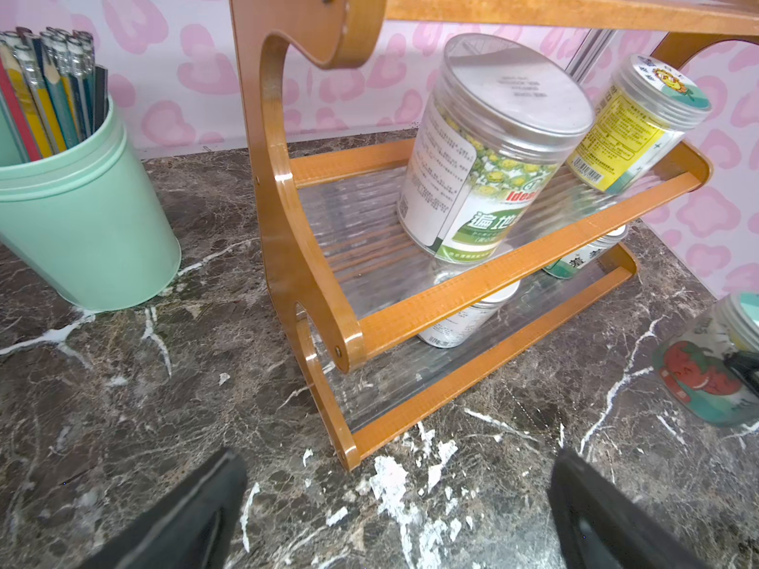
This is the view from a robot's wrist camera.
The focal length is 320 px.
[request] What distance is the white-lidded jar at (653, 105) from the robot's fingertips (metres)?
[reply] roughly 0.323 m
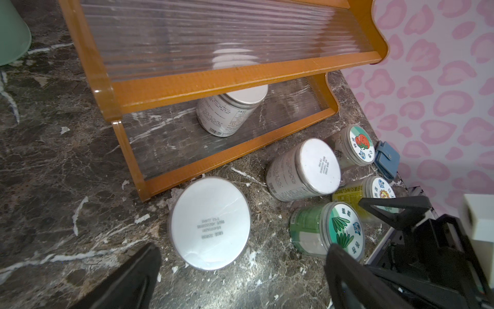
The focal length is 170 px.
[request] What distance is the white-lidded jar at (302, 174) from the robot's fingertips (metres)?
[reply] roughly 0.183 m
